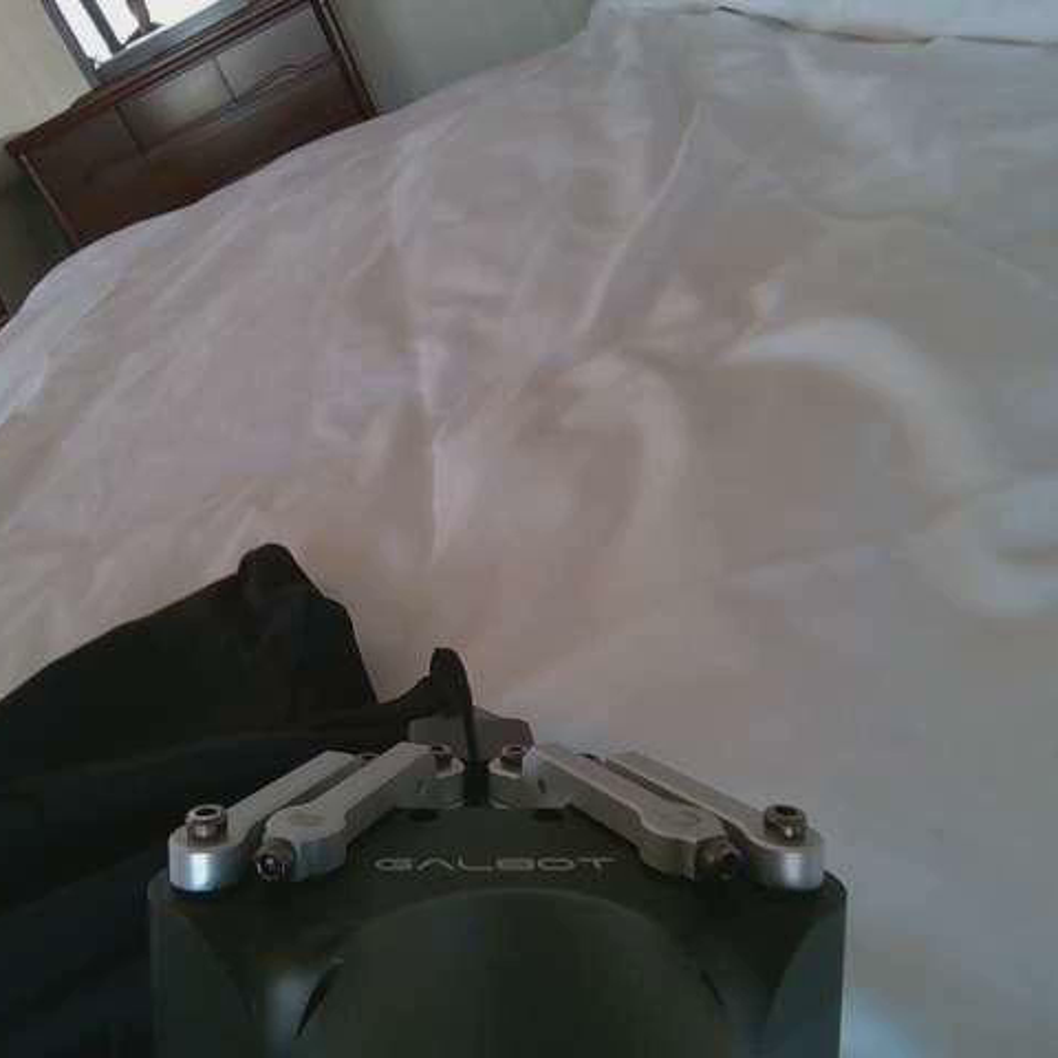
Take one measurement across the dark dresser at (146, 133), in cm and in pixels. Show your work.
Physical span: about 112.3 cm
Endpoints: (38, 185), (343, 40)
Span in pixels = sqrt((343 - 38)^2 + (185 - 40)^2) = 338 px
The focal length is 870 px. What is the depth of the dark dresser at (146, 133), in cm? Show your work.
Distance from the camera = focal length * physical span / span in pixels = 870 * 112.3 / 338 = 289.1 cm
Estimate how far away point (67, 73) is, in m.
3.125
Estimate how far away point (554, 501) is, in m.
0.329
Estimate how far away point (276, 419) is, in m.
0.536
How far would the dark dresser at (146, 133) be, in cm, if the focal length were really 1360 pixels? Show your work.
Distance from the camera = focal length * physical span / span in pixels = 1360 * 112.3 / 338 = 451.9 cm
